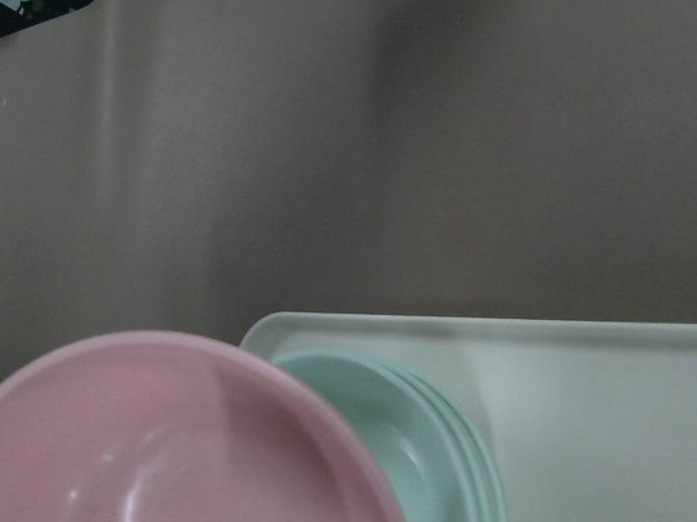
If I'm looking through this camera, how far away is point [631, 432]? Reply in plain English.
Answer: Estimated at 26 cm.
What distance is point [109, 441] from the camera at? Reply in plain English.
Answer: Close to 20 cm.
How far is point [109, 441] to point [631, 432]? Reply in plain English.
Answer: 22 cm
quick q: point [391, 498] farther from cam than point [452, 18]? Write 1 for yes and 0 for no.
Answer: 0
Taking depth into account, what's the distance between point [452, 18] and point [300, 415]? Reply in plain English.
Answer: I get 27 cm.
What's the spatial distance between point [683, 160] and point [391, 498]? Reply in plain English.
Answer: 21 cm
How far is point [300, 415] from where the picture was taken? Reply in plain English.
Answer: I'd estimate 18 cm.
How far away from the viewer does point [683, 160] sit? Reply in plain English.
Answer: I'd say 28 cm.
